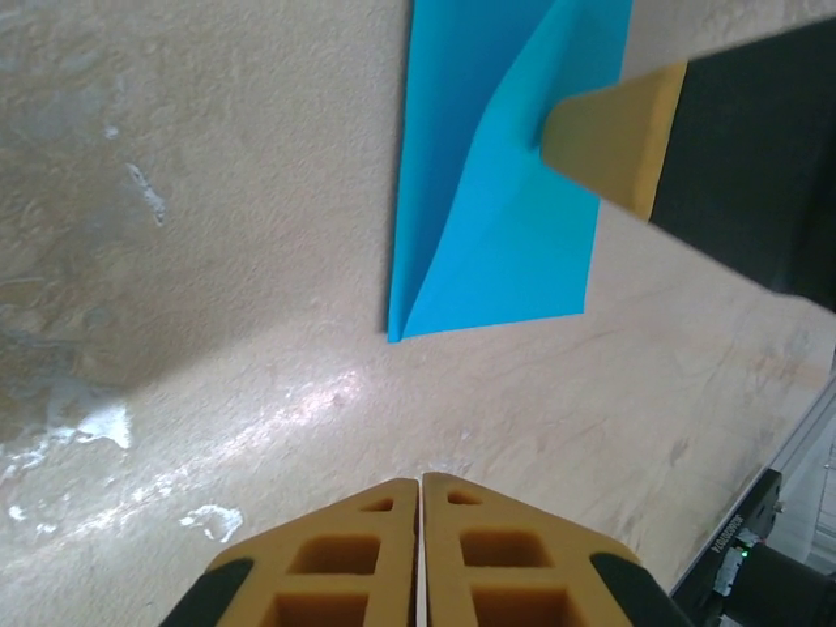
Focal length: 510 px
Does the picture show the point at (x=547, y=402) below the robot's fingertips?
no
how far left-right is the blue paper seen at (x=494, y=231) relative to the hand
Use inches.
0.9 right
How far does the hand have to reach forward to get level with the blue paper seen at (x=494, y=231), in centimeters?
8.4
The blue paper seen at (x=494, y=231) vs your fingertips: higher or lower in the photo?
higher
